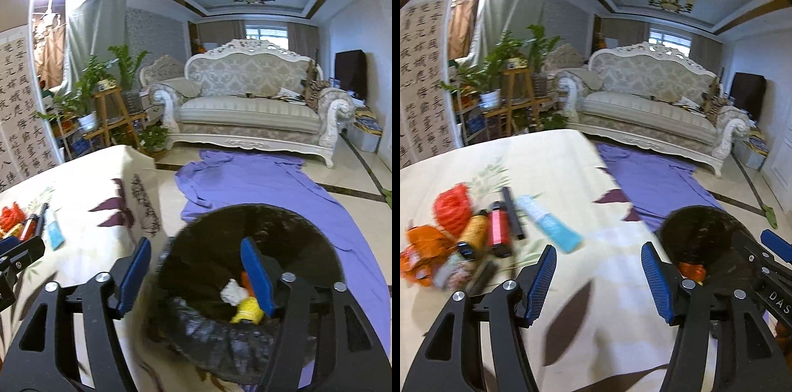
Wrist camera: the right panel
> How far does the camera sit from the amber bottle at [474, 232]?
15.1 cm.
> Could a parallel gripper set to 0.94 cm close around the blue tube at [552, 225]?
No.
